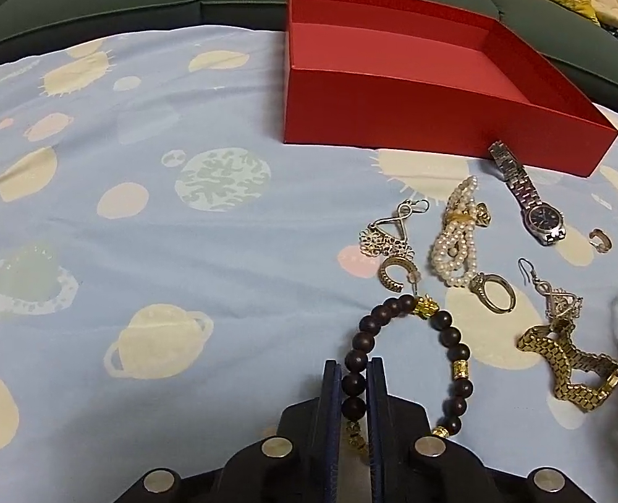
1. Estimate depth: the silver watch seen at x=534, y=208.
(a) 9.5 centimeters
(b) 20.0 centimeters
b
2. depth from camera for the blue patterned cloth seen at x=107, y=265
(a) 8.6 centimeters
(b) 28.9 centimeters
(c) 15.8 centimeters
c
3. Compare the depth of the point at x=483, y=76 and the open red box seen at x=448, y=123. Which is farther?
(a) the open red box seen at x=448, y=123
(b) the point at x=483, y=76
b
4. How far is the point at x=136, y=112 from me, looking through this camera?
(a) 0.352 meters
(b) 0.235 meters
b
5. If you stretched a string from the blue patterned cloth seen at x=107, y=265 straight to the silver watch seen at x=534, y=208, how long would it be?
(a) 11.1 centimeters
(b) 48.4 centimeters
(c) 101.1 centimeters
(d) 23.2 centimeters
d
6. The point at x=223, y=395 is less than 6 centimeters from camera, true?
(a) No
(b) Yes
a
